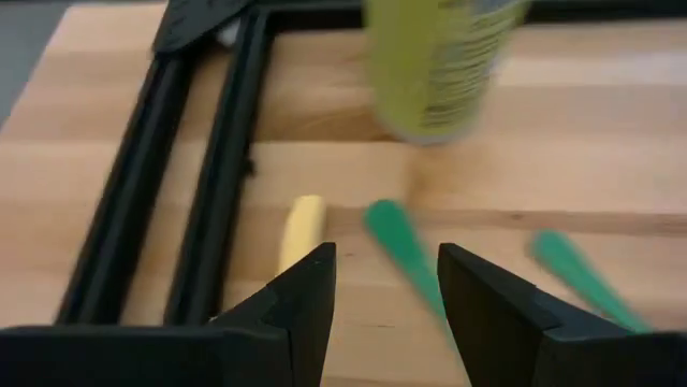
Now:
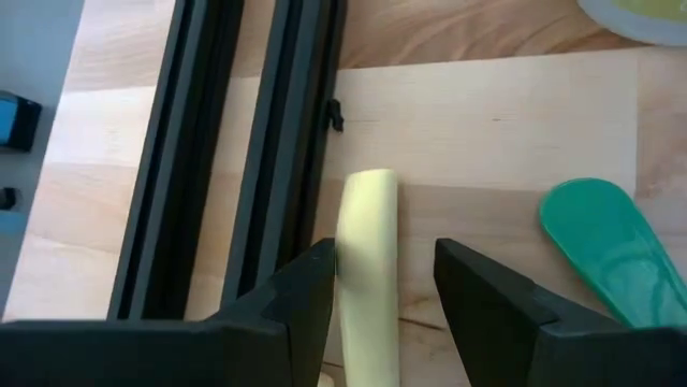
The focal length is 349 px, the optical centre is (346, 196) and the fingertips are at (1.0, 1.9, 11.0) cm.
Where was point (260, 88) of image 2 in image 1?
[208, 143]
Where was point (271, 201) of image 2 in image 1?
[211, 216]
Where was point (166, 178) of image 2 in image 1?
[127, 203]
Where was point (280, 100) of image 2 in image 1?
[219, 155]
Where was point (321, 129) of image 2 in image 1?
[242, 176]
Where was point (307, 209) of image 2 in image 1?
[232, 224]
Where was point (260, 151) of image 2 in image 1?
[205, 185]
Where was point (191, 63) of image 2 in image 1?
[153, 127]
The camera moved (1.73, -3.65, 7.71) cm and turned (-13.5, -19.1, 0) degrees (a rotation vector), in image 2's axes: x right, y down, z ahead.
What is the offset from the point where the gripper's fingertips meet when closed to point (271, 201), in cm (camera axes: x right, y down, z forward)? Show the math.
Same point in image 1: (211, 216)
Lens distortion: small
Without the rotation = (211, 216) rotated by (13.5, 19.1, 0) degrees = (333, 134)
Disparity in y = 134 − 201 = -67 px
Pixels from centre = 134 − 196 = -62 px
Depth = (focal length × move down − pixels from centre × move ahead) / disparity = (349 × (-3.65) − (-62) × 7.71) / (-67) = (-1273.85 − (-478.02)) / (-67) = -795.83 / (-67) = 11.9 cm
Right of the camera = (x − centre x) × depth / focal length = (271 − 346) × 11.9 / 349 = -2.6 cm
Down from the camera = (y − centre y) × depth / focal length = (201 − 196) × 11.9 / 349 = 0.2 cm
From the fingertips = (right, down, depth) − fingertips = (-2.6, 0.2, 11.9) − (1.0, 1.9, 11.0) = (-3.6, -1.7, 0.9) cm
Between the fingers? maybe
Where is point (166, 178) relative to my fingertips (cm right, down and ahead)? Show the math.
Same point in image 1: (127, 203)
Lens distortion: small
Without the rotation = (127, 203) rotated by (13.5, 19.1, 0) degrees = (263, 123)
Disparity in x = 263 − 166 = 97 px
Pixels from centre = 263 − 346 = -83 px
Depth = (focal length × move right − pixels from centre × move ahead) / disparity = (349 × 1.73 − (-83) × 7.71) / 97 = (603.77 − (-639.93)) / 97 = 1243.7 / 97 = 12.8 cm
Right of the camera = (x − centre x) × depth / focal length = (166 − 346) × 12.8 / 349 = -6.6 cm
Down from the camera = (y − centre y) × depth / focal length = (178 − 196) × 12.8 / 349 = -0.7 cm
From the fingertips = (right, down, depth) − fingertips = (-6.6, -0.7, 12.8) − (1.0, 1.9, 11.0) = (-7.6, -2.6, 1.8) cm
Between the fingers? no
